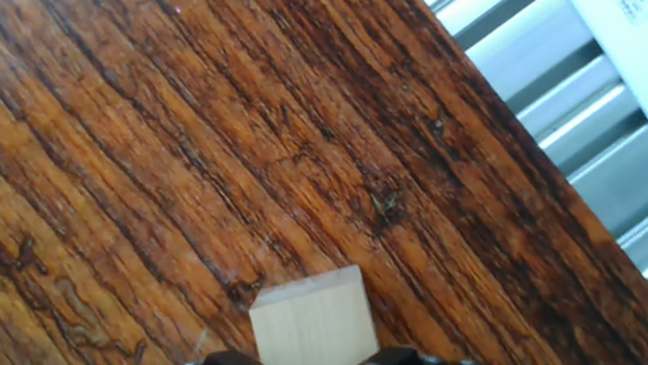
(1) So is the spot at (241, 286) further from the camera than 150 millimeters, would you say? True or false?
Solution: true
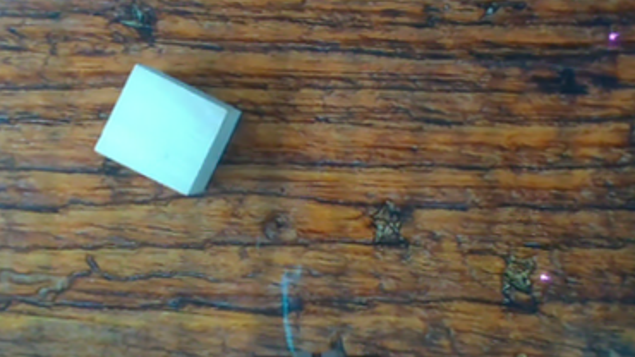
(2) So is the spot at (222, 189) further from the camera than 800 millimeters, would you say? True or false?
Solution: false
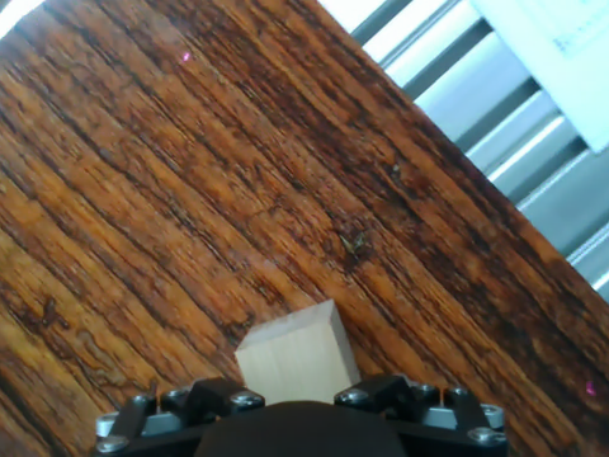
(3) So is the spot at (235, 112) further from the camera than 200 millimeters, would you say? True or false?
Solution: true
